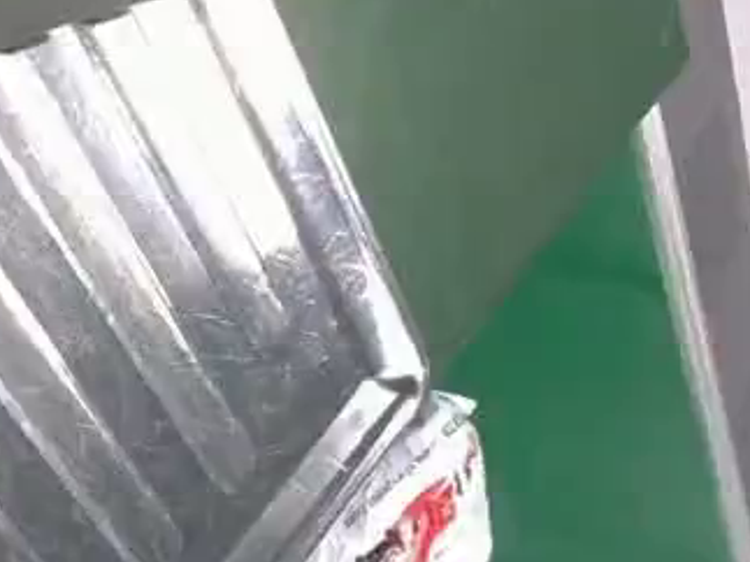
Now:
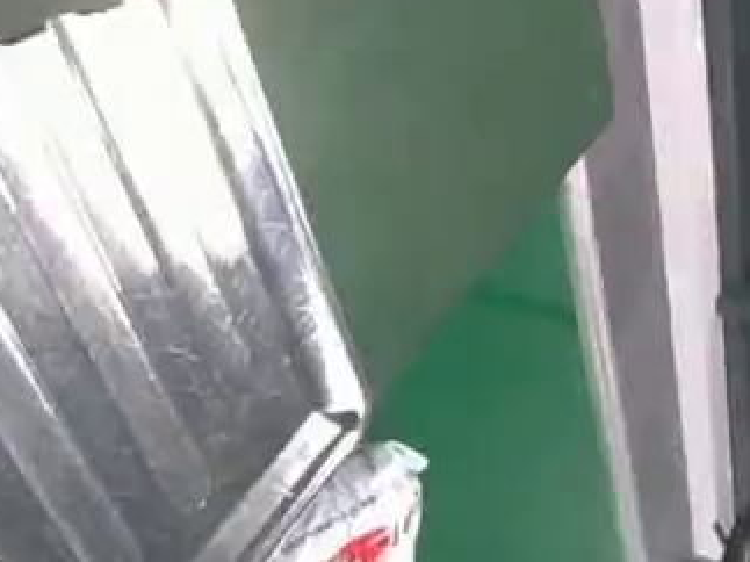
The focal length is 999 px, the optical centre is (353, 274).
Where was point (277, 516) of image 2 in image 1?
[333, 490]
